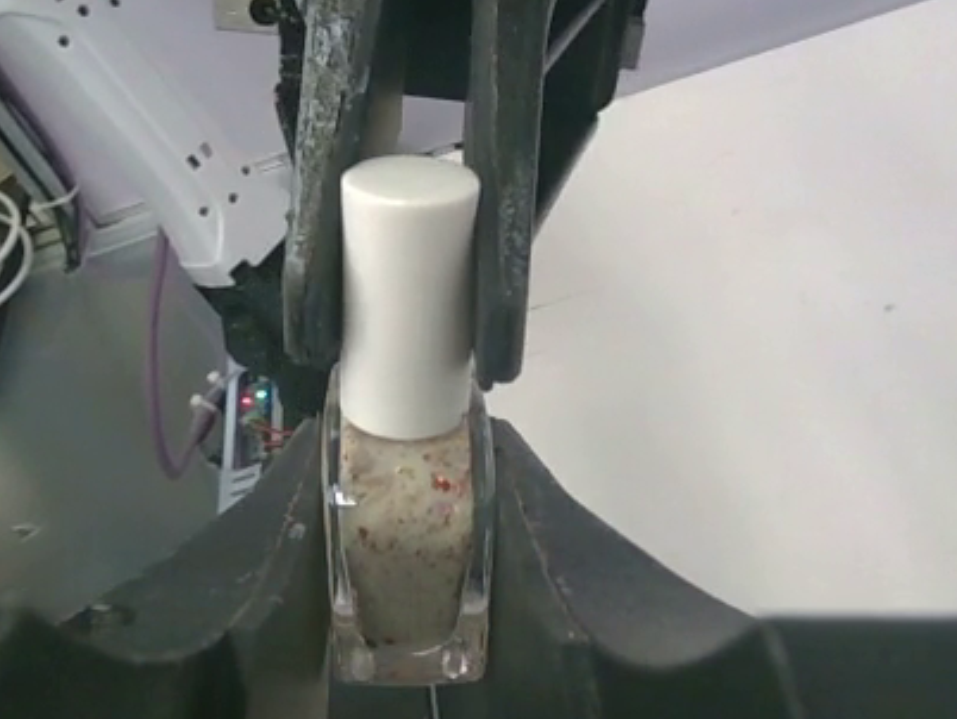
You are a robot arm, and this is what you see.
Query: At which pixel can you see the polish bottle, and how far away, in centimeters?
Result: (408, 572), 11.1 centimeters
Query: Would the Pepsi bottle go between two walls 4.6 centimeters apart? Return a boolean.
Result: I can't answer that: there isn't a Pepsi bottle in the photo.
